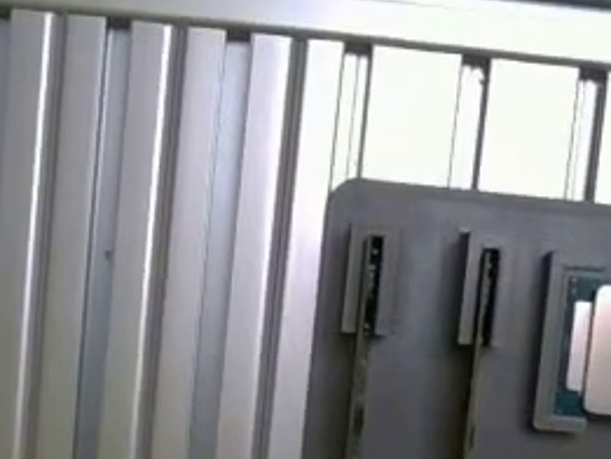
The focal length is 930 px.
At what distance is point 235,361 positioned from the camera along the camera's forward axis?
314 millimetres

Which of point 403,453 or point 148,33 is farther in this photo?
point 148,33

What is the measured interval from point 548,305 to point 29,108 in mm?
184

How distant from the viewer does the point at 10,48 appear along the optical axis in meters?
0.325

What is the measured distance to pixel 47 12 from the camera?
0.326 metres

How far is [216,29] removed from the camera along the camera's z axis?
1.064 feet

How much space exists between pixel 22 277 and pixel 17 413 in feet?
0.152

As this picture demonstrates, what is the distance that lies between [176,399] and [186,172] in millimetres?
77

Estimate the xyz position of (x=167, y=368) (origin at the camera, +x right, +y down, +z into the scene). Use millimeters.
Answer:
(-47, 48, 315)

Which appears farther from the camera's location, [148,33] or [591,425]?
[148,33]

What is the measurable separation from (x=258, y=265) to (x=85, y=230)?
6.0 centimetres

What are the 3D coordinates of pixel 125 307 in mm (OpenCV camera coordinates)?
(-61, 27, 317)

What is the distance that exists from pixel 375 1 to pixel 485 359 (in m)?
0.125

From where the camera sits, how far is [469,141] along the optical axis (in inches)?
12.48

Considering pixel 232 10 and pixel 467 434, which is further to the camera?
pixel 232 10

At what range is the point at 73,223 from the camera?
0.321 m

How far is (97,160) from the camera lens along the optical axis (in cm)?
32.3

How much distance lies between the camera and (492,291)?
0.927 feet

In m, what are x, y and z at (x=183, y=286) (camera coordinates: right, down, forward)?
(-0.041, 0.020, 0.317)

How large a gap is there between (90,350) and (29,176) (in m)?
0.062

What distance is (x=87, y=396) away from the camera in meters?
0.317
